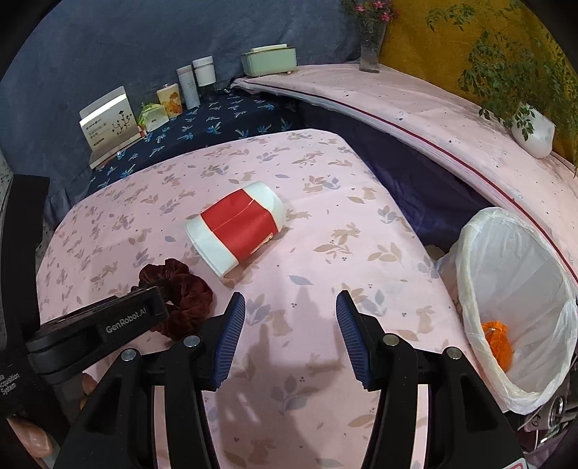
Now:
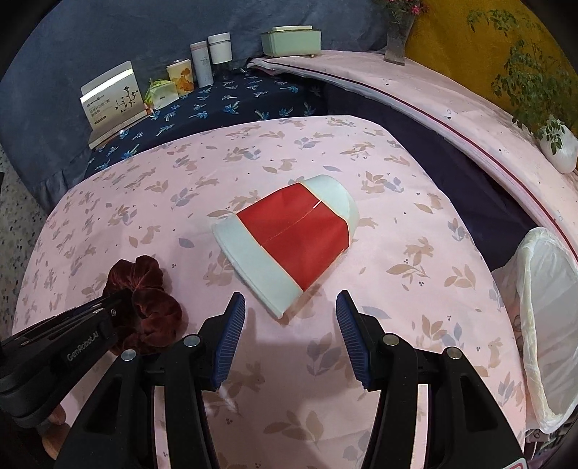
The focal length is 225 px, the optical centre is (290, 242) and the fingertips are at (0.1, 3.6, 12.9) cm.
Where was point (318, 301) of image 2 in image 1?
[256, 272]
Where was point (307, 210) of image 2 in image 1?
[244, 206]
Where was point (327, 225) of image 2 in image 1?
[257, 215]
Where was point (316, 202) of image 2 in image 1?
[251, 200]
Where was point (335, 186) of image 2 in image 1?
[263, 188]
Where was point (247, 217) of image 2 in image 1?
[207, 215]
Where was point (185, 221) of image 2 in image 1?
[170, 223]
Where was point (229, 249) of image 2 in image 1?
[195, 239]
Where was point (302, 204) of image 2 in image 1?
[242, 203]
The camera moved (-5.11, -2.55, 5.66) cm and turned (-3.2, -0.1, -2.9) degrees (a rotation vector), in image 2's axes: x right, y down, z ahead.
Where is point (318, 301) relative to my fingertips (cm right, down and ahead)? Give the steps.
Match in image 1: (256, 272)
Lens distortion: small
Corrected for the turn = (256, 272) rotated by (3.2, 0.1, 2.9) degrees = (255, 258)
Parallax in x = 255 - 318 = -63 px
Pixels from centre = 255 - 290 = -35 px
Depth = (focal length × move right - pixels from centre × move ahead) / parallax = (225 × (-5.11) - (-35) × 5.66) / (-63) = (-1149.75 - (-198.1)) / (-63) = -951.65 / (-63) = 15.1 cm
Right of the camera ≈ 2.0 cm
Down from the camera ≈ 4.1 cm
Offset = (right, down, depth) - fingertips = (2.0, 4.1, 15.1) - (0.1, 3.6, 12.9) = (1.9, 0.5, 2.2) cm
Between the fingers? no
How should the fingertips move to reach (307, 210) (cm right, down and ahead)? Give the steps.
Match in image 1: (244, 206)
Lens distortion: small
Corrected for the turn = (244, 206) rotated by (3.2, 0.1, 2.9) degrees = (246, 191)
Parallax in x = 246 - 307 = -61 px
Pixels from centre = 246 - 290 = -44 px
Depth = (focal length × move right - pixels from centre × move ahead) / parallax = (225 × (-5.11) - (-44) × 5.66) / (-61) = (-1149.75 - (-249.04)) / (-61) = -900.71 / (-61) = 14.8 cm
Right of the camera = (x - centre x) × depth / focal length = (307 - 290) × 14.8 / 225 = 1.1 cm
Down from the camera = (y - centre y) × depth / focal length = (210 - 242) × 14.8 / 225 = -2.1 cm
Offset = (right, down, depth) - fingertips = (1.1, -2.1, 14.8) - (0.1, 3.6, 12.9) = (1.0, -5.7, 1.9) cm
Between the fingers? no
